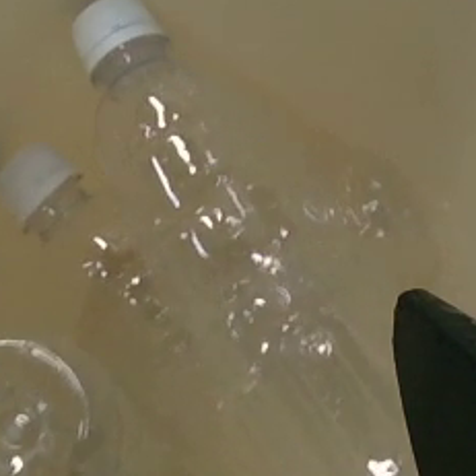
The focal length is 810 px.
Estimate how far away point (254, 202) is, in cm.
26.6
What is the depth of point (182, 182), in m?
0.271
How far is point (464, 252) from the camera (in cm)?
31.9
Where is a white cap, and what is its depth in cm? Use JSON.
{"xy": [114, 21], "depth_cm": 28.2}
